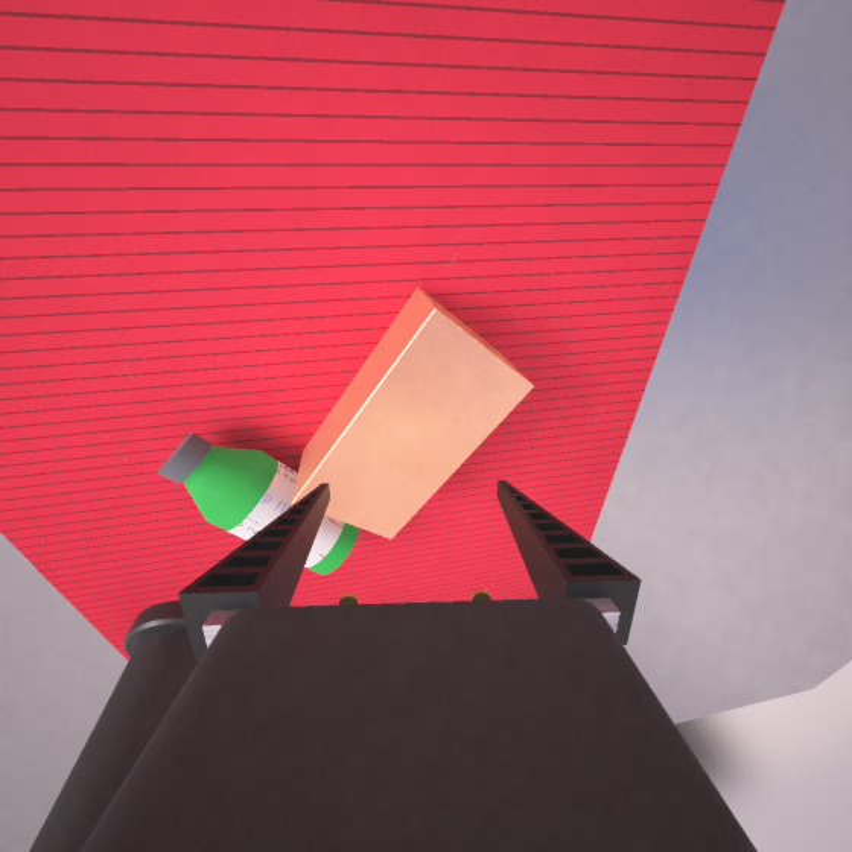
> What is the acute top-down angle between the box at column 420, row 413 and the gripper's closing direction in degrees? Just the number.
52
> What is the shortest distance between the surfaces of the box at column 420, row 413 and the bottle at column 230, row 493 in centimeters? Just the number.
0.7
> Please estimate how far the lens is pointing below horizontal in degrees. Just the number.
57
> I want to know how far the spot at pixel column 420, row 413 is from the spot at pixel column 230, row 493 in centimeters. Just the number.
12.6
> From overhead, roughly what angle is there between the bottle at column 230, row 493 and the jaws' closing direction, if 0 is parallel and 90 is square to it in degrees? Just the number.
49
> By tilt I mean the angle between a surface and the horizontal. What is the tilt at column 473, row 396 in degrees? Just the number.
0
